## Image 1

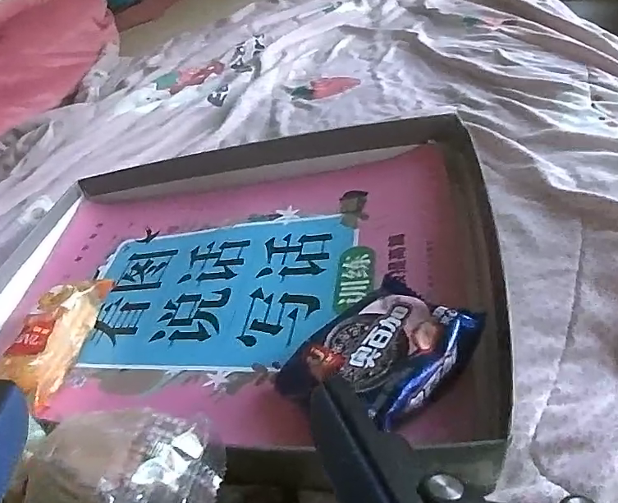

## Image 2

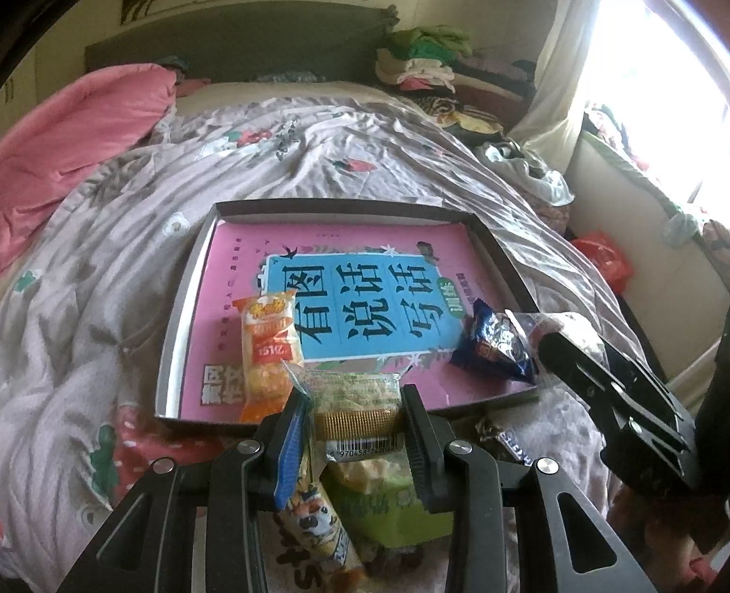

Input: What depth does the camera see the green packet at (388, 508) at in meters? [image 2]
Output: Roughly 0.125 metres from the viewpoint.
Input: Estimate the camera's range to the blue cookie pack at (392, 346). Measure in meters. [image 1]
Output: It's 0.185 metres away.
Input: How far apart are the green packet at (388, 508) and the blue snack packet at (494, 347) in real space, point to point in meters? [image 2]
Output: Roughly 0.141 metres.
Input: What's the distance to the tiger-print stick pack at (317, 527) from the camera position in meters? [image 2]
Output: It's 0.111 metres away.
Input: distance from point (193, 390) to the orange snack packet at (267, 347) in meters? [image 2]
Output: I'd say 0.066 metres.
